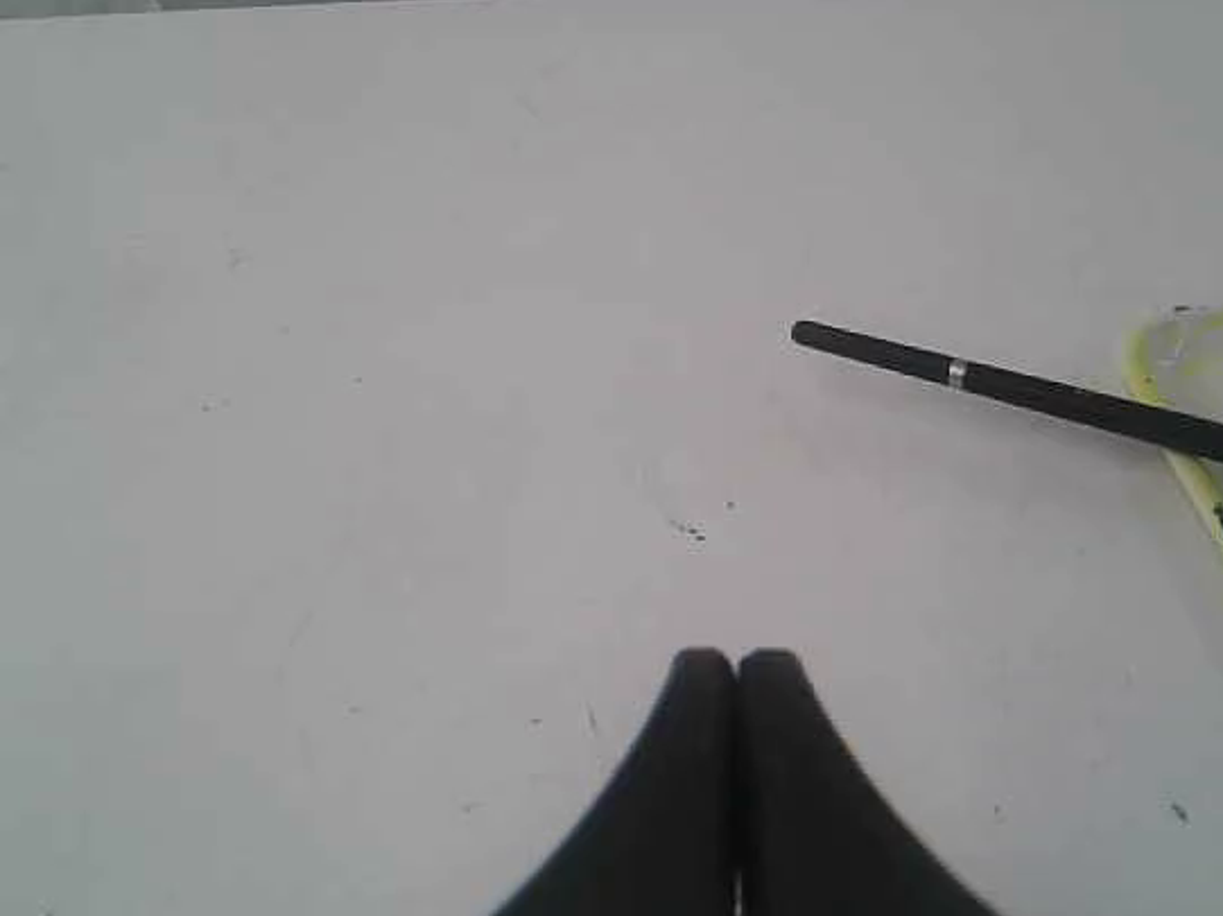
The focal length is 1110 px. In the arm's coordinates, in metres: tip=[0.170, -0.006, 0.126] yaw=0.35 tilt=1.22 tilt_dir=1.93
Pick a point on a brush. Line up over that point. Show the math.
Brush: at (1088, 403)
Going straight down, the gripper lands: below the image
Offset right in the image: about 0.105 m
Offset up in the image: about 0.188 m
Image right, in the arm's axes = (cos(yaw), sin(yaw)) = (cos(0.35), sin(0.35)) = (0.939, 0.343)
Image up, in the arm's axes = (-sin(yaw), cos(yaw)) = (-0.343, 0.939)
Move = offset right * image right + offset up * image up = 0.105 * (0.939, 0.343) + 0.188 * (-0.343, 0.939) = (0.034, 0.213) m
Goal = tip + move = (0.170, -0.006) + (0.034, 0.213) = (0.204, 0.207) m
Distance to move = sqrt(0.034^2 + 0.213^2) = 0.216 m
Lined up already (within 0.02 m)? 0.216 >= 0.02, so no
